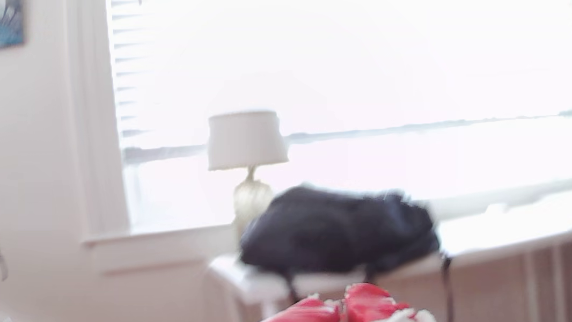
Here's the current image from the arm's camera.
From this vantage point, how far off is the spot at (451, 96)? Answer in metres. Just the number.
2.16

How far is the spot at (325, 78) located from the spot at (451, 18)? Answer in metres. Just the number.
0.51

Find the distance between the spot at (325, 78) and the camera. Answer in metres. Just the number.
2.05

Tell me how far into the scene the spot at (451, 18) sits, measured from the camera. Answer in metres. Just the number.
2.17

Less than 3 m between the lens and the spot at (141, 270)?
Yes.

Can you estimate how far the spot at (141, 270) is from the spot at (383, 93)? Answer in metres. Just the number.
0.93

